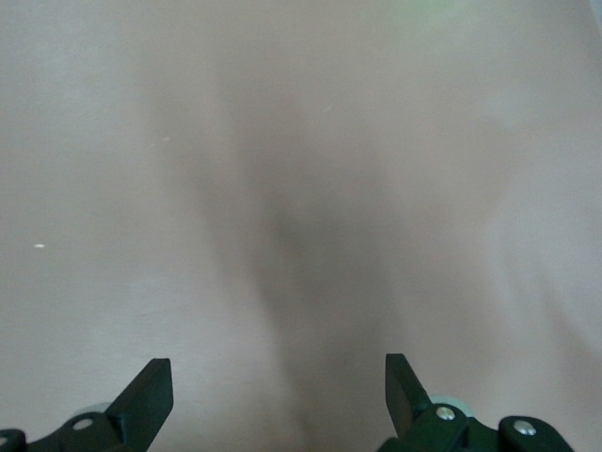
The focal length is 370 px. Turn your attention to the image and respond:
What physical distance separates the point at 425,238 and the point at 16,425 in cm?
41.9

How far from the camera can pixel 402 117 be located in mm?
425

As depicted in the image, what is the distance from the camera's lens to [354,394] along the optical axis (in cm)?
36.6

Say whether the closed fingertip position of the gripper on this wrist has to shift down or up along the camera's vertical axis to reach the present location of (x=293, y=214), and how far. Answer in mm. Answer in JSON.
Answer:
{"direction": "up", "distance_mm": 79}

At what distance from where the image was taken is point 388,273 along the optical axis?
393mm

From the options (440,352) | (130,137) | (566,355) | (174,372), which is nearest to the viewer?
(174,372)

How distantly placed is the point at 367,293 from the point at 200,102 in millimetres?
264

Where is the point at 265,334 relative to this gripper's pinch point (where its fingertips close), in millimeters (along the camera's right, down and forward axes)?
(-27, 40, 192)

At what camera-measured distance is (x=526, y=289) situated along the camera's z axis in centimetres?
42.6

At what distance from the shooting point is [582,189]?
1.529ft

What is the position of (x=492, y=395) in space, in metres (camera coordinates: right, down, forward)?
(0.207, 0.182, 0.396)

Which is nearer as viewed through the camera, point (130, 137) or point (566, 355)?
point (130, 137)

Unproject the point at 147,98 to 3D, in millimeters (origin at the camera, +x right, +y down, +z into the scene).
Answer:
(-157, -132, 364)

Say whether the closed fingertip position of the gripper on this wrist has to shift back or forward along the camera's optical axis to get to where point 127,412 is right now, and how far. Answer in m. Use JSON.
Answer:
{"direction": "back", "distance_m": 0.049}

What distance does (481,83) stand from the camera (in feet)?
1.497

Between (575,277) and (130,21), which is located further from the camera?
(575,277)

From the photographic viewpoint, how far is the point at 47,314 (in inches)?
12.56

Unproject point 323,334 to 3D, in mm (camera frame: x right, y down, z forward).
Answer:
(19, 106, 368)

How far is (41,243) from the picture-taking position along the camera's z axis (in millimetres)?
326

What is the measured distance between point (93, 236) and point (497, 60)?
51.6 cm

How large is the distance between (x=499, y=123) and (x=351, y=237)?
9.79 inches

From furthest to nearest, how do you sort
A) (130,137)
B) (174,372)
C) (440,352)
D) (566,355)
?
(566,355) → (440,352) → (130,137) → (174,372)

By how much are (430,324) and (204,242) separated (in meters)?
0.254

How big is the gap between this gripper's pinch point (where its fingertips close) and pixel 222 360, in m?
0.202

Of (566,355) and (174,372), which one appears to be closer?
(174,372)

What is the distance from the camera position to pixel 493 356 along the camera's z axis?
0.404 metres

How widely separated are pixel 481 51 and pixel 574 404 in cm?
44.0
